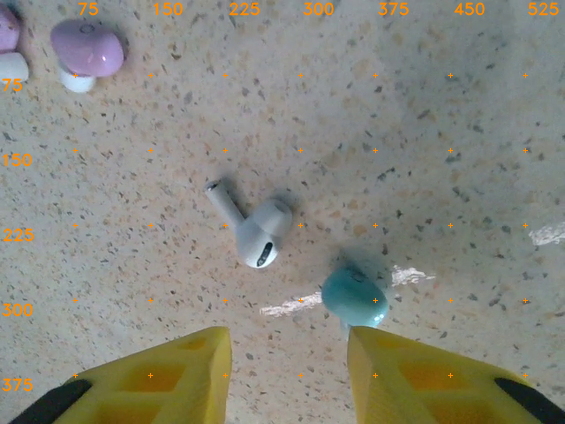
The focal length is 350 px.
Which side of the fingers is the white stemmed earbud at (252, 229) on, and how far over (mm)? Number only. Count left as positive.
12
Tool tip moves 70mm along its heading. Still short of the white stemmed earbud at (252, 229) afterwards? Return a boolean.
false
